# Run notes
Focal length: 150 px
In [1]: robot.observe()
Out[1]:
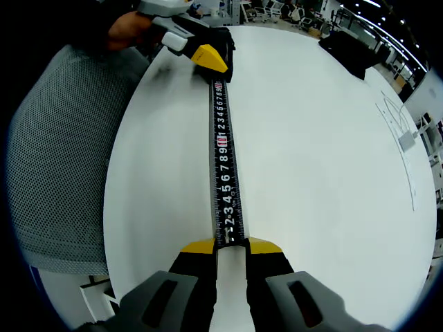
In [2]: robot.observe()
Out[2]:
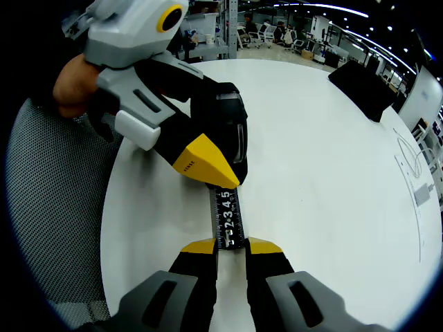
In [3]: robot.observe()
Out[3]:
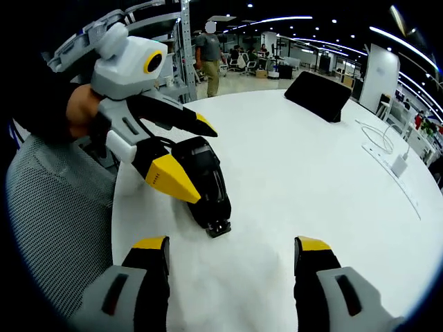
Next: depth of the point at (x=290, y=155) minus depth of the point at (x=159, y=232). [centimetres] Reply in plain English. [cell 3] By about 8.8 centimetres.
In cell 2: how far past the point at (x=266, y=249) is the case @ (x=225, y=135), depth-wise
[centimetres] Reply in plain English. Roughly 2.1 centimetres.
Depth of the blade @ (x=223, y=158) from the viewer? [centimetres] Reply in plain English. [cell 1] About 14.1 centimetres.
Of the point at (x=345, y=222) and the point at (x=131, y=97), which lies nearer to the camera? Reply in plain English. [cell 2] The closer one is the point at (x=131, y=97).
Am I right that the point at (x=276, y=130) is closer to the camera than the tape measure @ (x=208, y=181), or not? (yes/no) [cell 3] no
